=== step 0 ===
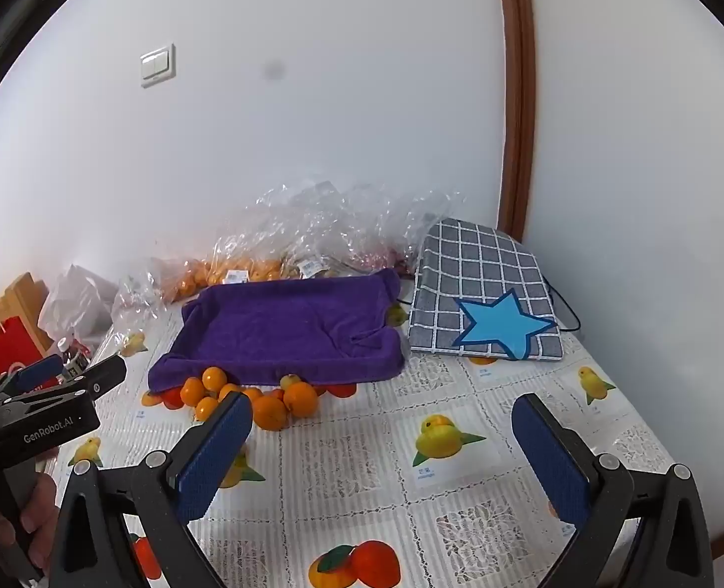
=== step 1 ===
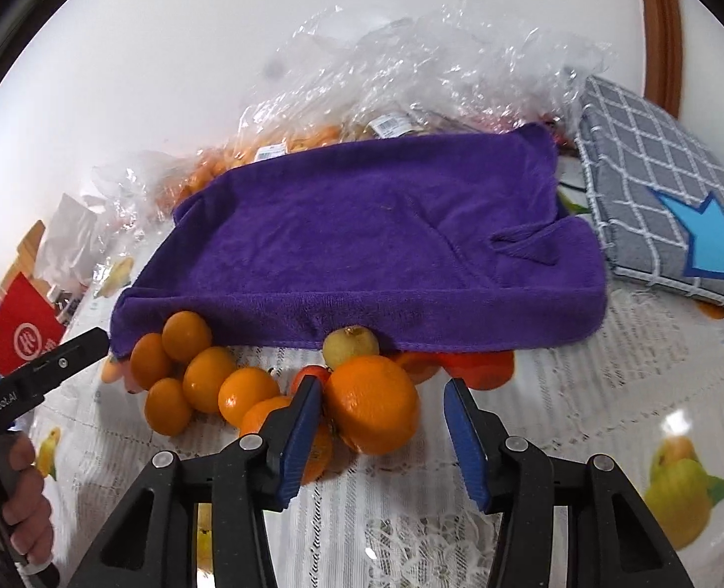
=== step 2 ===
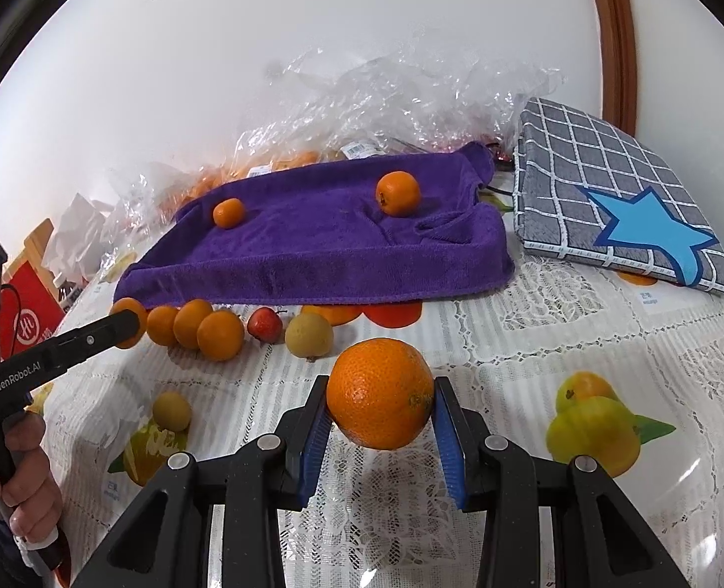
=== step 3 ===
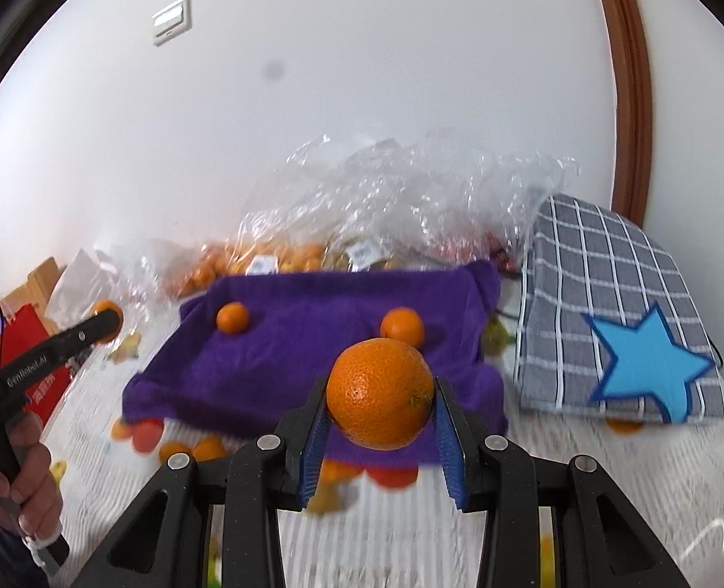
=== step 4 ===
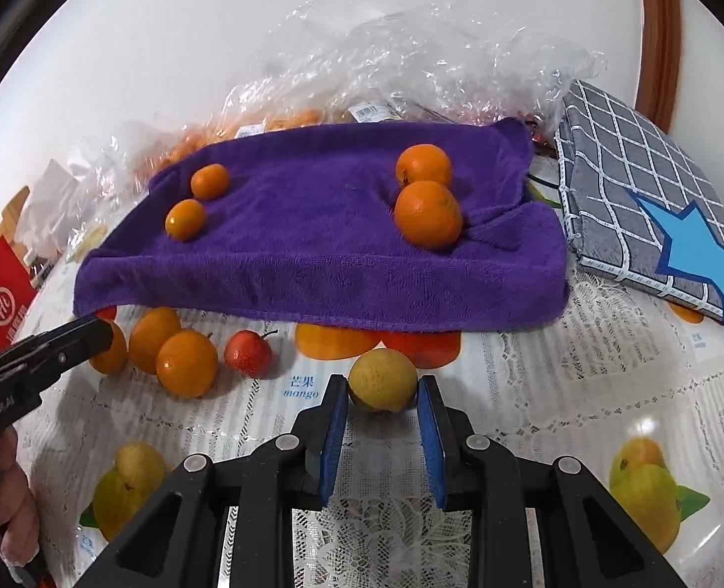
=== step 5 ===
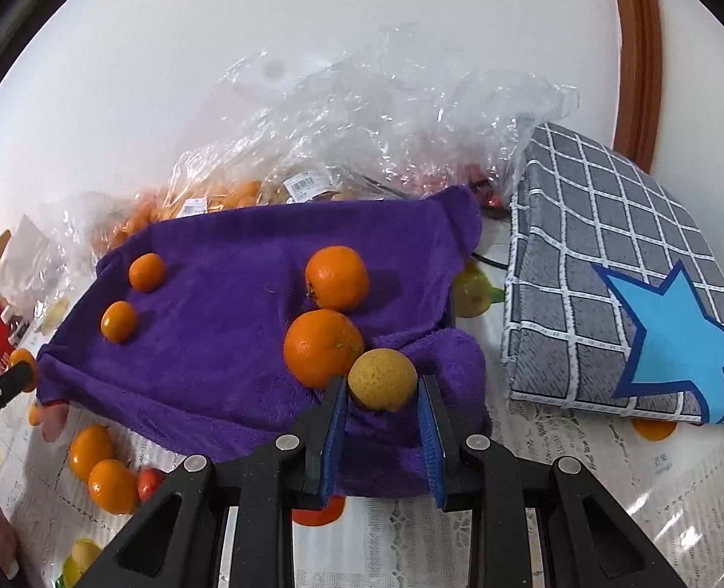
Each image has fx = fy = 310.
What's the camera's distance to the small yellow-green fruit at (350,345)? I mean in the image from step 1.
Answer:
Depth: 14.1 centimeters.
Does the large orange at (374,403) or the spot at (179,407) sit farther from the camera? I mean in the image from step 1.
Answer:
That would be the spot at (179,407).
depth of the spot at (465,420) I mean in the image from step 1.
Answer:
The spot at (465,420) sits about 8.2 centimeters away.
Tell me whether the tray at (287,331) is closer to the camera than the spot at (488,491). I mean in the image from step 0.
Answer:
No.
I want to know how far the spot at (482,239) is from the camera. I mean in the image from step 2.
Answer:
It's about 17.8 centimeters away.
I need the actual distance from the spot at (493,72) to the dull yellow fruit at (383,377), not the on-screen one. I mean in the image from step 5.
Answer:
It's about 26.3 centimeters.
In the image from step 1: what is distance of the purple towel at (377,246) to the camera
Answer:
Somewhere near 21.3 centimeters.
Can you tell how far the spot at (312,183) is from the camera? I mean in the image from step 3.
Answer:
Looks like 44.7 centimeters.
